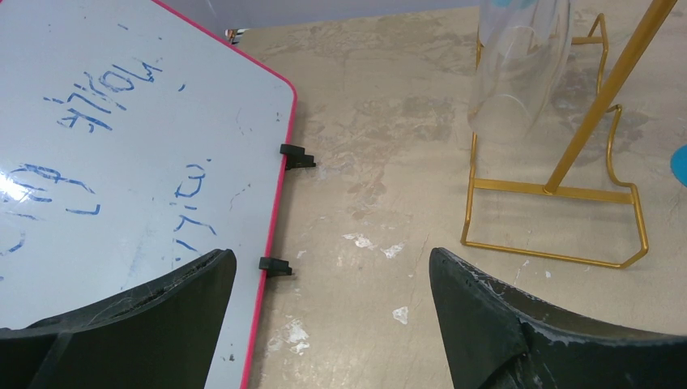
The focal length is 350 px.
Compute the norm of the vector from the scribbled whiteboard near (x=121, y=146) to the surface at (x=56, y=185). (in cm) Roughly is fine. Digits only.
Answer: 6
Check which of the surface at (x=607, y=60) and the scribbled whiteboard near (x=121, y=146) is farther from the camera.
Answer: surface at (x=607, y=60)
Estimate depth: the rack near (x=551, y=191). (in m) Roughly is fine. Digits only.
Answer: 0.34
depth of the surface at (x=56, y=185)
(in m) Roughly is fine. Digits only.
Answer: 0.28
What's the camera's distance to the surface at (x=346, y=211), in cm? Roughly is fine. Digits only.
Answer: 43
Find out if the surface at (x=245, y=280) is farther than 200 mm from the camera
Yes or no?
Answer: yes
